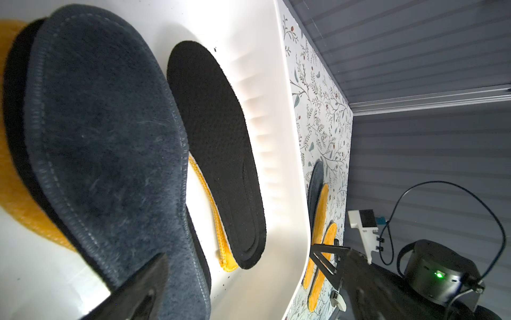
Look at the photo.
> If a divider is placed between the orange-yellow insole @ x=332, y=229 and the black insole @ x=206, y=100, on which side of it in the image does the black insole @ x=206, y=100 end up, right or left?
Left.
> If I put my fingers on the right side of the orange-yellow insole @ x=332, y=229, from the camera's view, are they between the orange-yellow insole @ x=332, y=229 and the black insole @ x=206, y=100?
No.
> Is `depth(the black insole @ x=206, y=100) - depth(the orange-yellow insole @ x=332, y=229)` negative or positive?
Negative.
